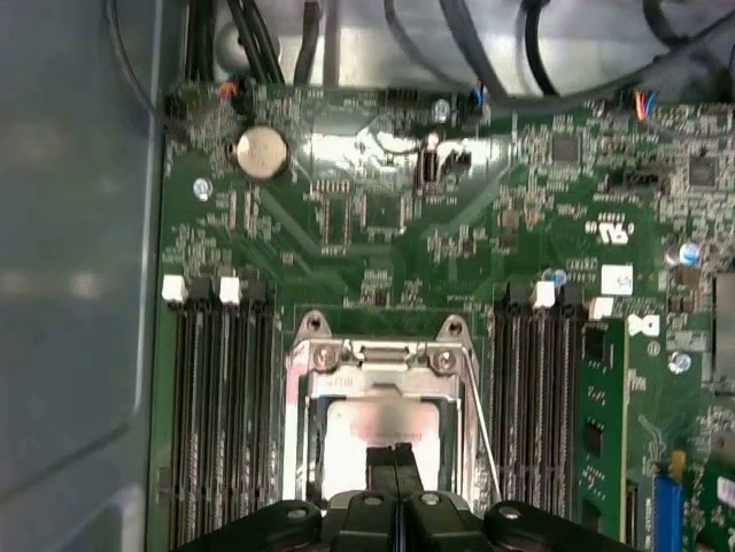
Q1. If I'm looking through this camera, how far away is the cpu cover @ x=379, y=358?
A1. 17.5 cm.

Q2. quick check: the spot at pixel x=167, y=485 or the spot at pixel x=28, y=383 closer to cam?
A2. The spot at pixel x=28, y=383.

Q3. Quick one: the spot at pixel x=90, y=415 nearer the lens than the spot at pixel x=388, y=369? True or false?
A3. True.

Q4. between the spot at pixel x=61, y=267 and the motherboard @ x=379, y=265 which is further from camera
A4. The motherboard @ x=379, y=265.

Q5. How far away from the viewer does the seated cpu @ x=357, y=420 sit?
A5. 17.2 cm.

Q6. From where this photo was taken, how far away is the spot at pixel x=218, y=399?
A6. 17.8 cm.

